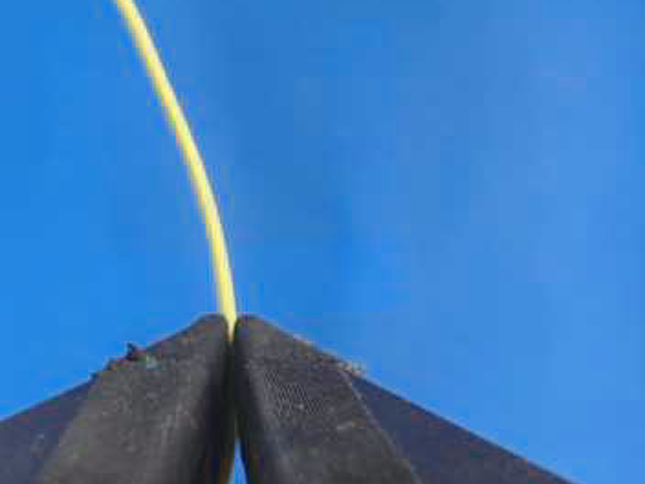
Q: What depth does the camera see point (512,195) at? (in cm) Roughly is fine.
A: 30
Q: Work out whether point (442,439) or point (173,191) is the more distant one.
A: point (173,191)
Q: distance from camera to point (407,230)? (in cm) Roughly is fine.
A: 29
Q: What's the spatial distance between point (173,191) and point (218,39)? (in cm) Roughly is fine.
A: 4
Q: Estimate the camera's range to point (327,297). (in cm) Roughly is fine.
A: 29
